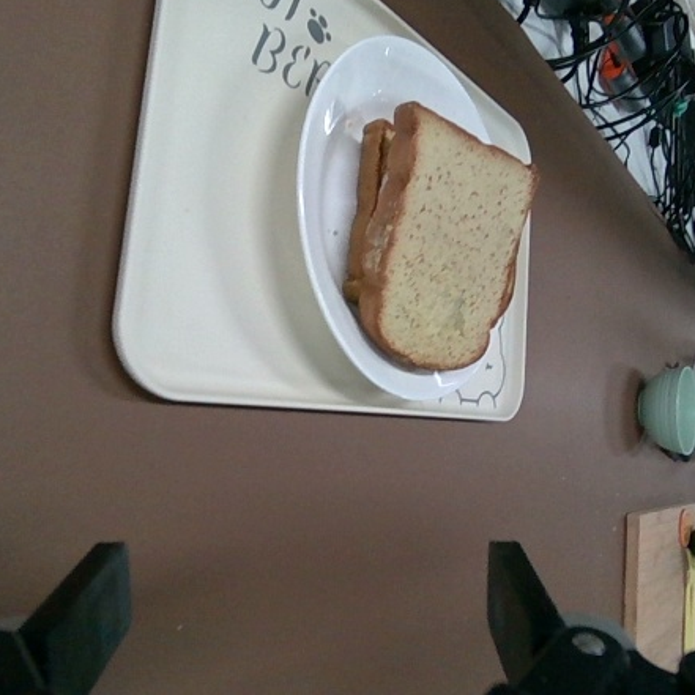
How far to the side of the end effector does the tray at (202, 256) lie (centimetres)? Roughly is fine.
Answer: 6 to the left
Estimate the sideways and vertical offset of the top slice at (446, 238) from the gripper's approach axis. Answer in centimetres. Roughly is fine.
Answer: 7 to the right, 9 up
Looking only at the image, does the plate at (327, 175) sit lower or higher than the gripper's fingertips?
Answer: higher
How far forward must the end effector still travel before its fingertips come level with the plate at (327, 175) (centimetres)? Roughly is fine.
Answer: 21
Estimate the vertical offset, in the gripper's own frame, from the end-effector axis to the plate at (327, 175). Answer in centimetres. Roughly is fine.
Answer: 13 up
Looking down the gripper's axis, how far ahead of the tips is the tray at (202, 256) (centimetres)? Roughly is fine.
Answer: 14
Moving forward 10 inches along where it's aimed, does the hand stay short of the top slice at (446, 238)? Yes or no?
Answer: no
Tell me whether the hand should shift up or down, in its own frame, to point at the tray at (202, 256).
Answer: up
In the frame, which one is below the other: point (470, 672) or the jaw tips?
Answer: point (470, 672)
